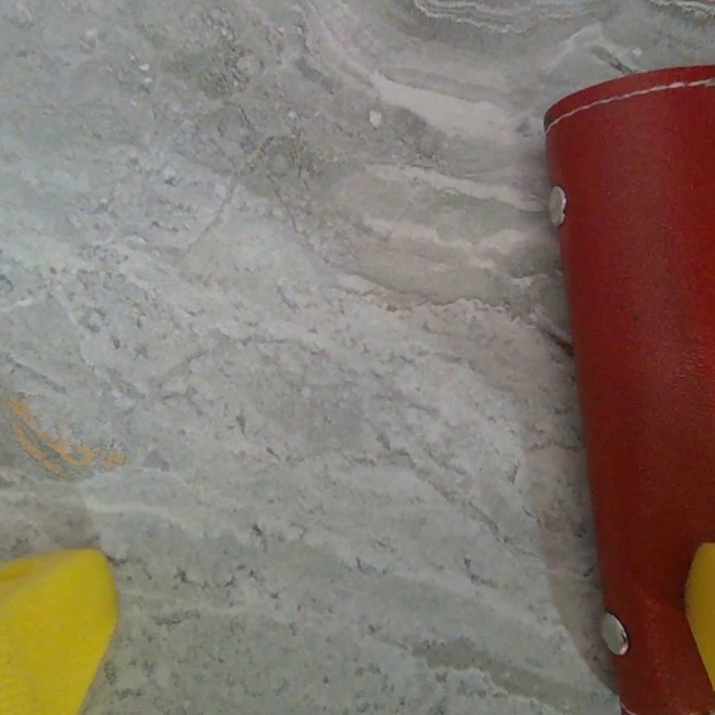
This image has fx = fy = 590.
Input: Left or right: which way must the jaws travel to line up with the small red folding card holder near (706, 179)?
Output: right
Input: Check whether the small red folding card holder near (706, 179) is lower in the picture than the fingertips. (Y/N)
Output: N
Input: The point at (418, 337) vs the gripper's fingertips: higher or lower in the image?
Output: higher
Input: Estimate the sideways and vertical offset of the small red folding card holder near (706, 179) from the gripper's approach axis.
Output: right by 50 mm and up by 57 mm
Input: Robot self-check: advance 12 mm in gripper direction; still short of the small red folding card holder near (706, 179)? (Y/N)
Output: Y
